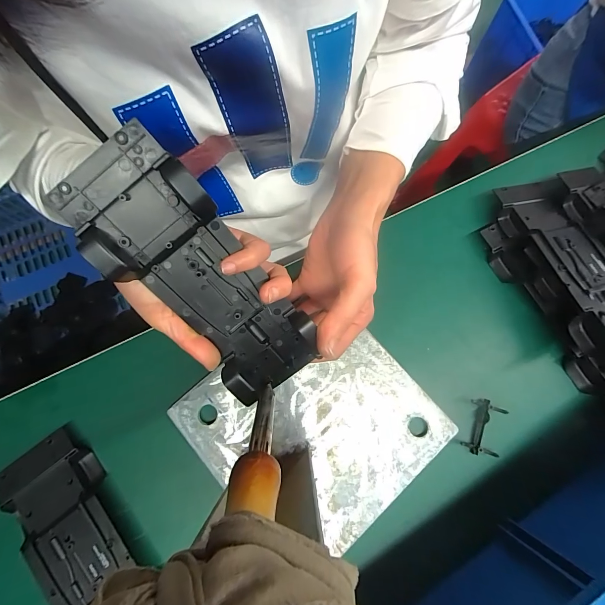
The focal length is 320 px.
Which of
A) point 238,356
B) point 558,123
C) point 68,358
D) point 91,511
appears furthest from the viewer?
point 68,358

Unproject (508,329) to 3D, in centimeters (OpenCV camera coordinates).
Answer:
(21.3, 2.8, 32.7)

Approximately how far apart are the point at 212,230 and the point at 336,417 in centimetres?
20.2

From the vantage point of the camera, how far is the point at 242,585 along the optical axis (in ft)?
0.261

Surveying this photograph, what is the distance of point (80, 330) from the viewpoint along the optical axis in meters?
1.008

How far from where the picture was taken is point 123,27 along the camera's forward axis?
158 mm

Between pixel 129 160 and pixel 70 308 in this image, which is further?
pixel 70 308

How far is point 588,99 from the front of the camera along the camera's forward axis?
0.514m

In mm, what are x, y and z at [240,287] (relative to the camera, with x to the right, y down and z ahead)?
(-44, -10, 226)

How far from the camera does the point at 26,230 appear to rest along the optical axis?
1123 mm

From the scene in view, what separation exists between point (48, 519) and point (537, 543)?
39.6cm

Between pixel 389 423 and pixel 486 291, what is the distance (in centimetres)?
17.2

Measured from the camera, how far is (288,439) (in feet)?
0.957

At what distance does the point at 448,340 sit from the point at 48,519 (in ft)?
1.297

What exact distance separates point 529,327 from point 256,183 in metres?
0.318

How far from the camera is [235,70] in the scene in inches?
7.48

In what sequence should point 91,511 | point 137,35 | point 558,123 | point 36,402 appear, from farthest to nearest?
point 558,123 > point 36,402 > point 91,511 > point 137,35

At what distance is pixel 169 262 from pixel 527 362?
1.144 ft

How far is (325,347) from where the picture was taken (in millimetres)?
213

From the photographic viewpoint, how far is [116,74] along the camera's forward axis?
0.178 metres

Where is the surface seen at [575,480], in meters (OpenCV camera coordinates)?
(0.241, 0.158, 0.279)

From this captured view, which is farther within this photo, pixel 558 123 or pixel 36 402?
pixel 558 123

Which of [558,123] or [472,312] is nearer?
[472,312]
